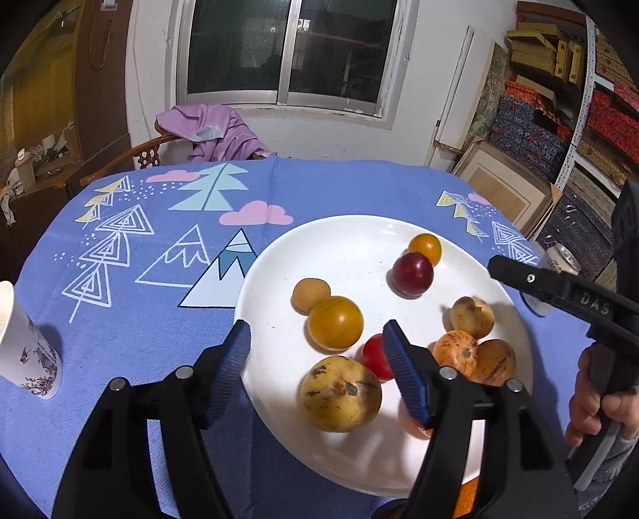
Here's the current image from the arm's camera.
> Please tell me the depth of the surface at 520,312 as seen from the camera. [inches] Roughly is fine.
roughly 9in
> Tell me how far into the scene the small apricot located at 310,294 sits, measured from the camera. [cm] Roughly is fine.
roughly 18cm
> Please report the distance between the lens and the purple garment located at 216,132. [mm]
roughly 746mm
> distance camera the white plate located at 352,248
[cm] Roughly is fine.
roughly 25cm
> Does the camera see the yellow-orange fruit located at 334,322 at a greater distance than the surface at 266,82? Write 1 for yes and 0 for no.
0
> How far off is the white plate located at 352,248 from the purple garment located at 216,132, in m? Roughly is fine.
roughly 0.78m
